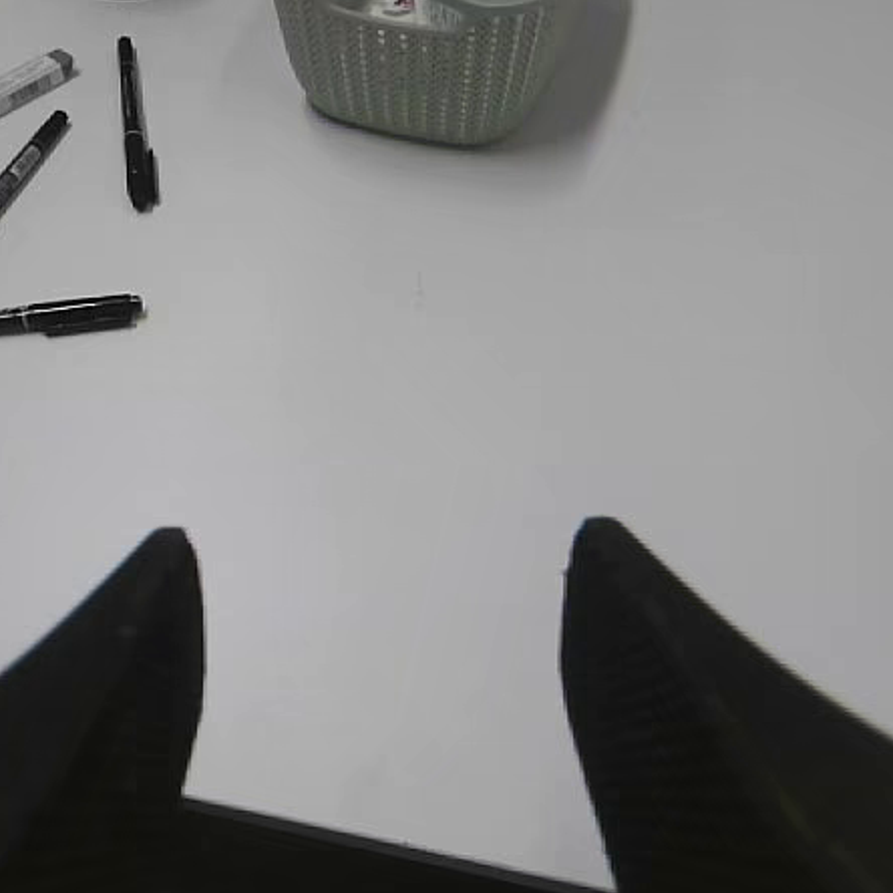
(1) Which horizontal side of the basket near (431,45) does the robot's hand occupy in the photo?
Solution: left
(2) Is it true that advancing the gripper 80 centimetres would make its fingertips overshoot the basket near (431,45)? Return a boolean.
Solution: true
